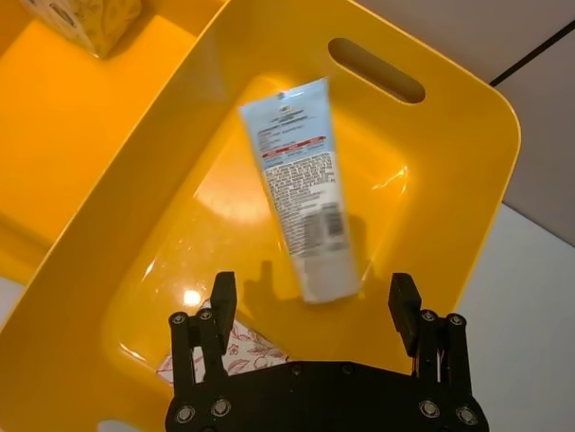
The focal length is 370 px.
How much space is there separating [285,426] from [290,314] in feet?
0.715

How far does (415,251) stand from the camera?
289 millimetres

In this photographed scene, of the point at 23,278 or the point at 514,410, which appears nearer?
the point at 23,278

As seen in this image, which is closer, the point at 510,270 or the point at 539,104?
the point at 539,104

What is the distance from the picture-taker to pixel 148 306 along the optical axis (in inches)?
11.95

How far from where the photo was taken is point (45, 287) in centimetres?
19.9

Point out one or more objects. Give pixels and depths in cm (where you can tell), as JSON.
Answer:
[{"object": "deep yellow handled bin", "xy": [175, 202], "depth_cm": 31.2}, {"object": "red band", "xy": [294, 148]}, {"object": "patterned sachet", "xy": [234, 349]}]

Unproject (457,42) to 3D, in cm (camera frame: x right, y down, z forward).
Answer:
(10.2, -10.5, 22.0)

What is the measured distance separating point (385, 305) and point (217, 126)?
203 millimetres

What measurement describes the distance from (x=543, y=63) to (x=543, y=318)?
0.261 m

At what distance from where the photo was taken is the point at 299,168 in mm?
278

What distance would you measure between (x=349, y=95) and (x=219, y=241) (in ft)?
0.538

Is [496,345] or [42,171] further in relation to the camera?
[496,345]

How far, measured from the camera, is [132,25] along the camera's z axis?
0.324m

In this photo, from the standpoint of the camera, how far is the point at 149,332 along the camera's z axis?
30.2 cm

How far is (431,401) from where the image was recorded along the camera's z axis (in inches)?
4.48

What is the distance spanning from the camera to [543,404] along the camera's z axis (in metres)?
0.353

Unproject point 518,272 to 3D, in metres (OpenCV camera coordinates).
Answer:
(0.222, 0.054, 0.352)
